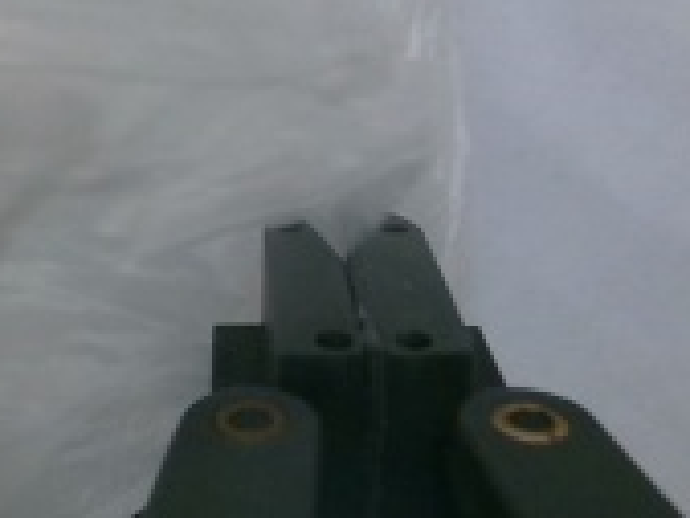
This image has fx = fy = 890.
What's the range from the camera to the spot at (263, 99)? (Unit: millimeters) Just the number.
135
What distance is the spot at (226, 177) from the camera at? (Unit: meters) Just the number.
0.131
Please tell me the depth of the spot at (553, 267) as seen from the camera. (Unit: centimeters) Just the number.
12.0
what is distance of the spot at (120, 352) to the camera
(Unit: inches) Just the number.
4.9
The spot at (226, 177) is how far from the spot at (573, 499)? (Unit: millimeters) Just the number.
80
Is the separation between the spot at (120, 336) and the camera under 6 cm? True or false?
False.
